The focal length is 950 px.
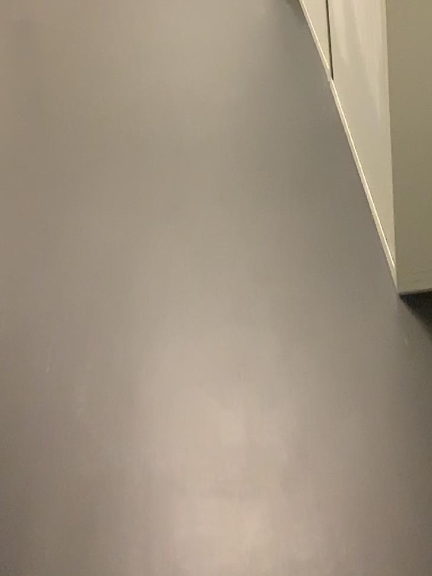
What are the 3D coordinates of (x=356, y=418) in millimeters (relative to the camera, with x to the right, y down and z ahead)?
(259, 240, 1776)

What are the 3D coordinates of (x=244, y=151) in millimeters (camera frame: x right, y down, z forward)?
(77, -370, 2561)

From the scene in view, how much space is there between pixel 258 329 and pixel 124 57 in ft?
4.80

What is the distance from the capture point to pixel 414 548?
5.07ft

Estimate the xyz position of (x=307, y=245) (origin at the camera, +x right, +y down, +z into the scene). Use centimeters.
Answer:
(21, -10, 221)

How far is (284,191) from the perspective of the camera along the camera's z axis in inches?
93.9

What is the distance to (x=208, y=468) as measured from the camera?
1736 mm

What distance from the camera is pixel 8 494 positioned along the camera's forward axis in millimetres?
1751

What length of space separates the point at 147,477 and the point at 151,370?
27cm

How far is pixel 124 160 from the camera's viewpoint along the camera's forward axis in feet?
8.54

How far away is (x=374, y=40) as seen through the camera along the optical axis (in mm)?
1919

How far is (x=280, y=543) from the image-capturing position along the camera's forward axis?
159 cm

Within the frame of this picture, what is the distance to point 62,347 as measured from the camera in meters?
2.04

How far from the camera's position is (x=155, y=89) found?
292cm
